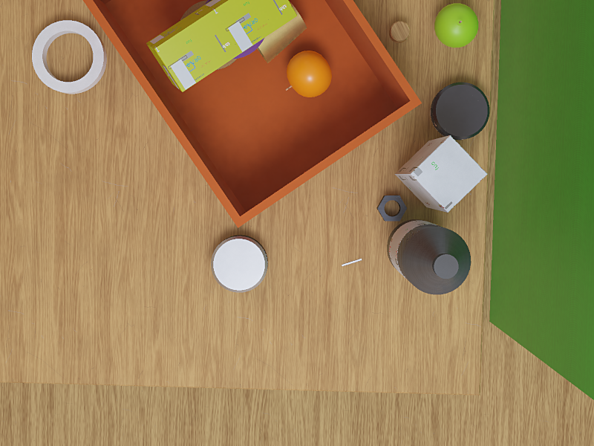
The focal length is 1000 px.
> From this vantage point, how far off is the nut at (399, 212)?
About 1.50 m
> Estimate the true distance between the cylinder at (399, 32) and pixel (347, 244).
About 0.33 m
> From the camera, how far is the cylinder at (399, 32)?
About 1.49 m
> Straight-line distance, the box at (441, 174) to pixel (444, 3)?
About 0.33 m
